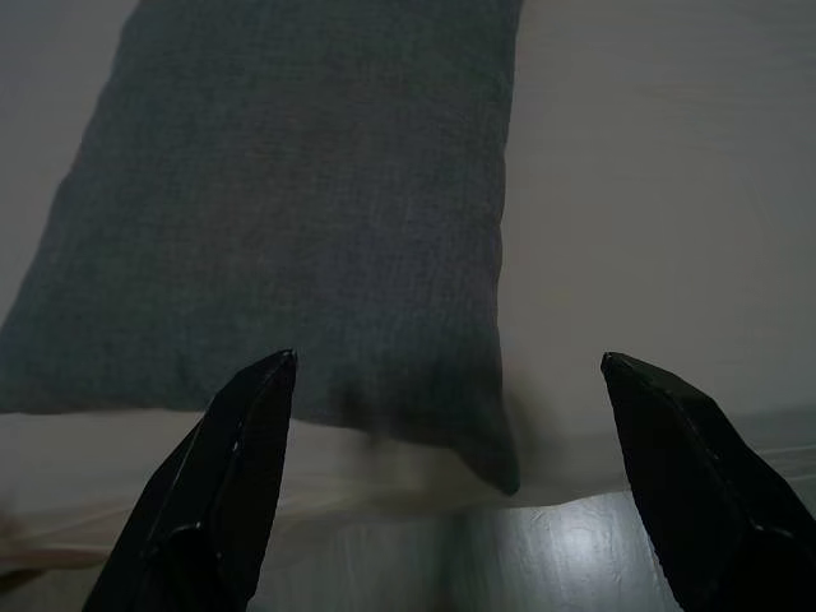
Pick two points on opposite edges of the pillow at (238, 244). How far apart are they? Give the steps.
Physical size ~ 21.9 cm
Edges: (40, 244), (500, 246)
Apparent size = sqrt((500 - 40)**2 + (246 - 244)**2) = 460 px
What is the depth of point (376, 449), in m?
0.26
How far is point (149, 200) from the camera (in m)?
0.23
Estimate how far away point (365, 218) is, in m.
0.22
